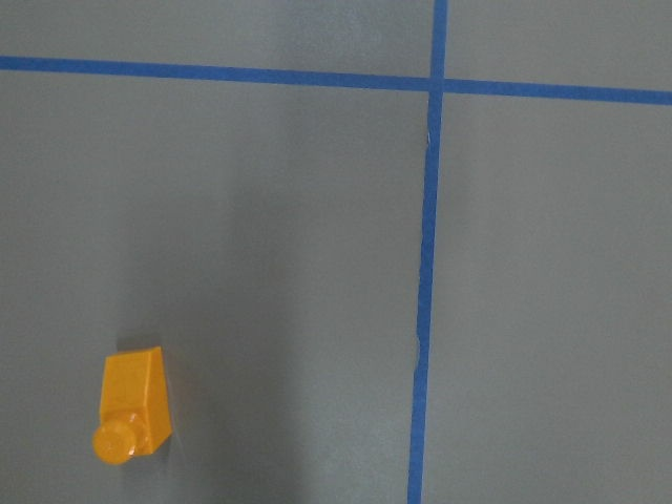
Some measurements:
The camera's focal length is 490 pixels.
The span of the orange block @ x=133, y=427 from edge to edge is 0.044 meters.
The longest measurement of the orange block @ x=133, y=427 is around 0.067 meters.
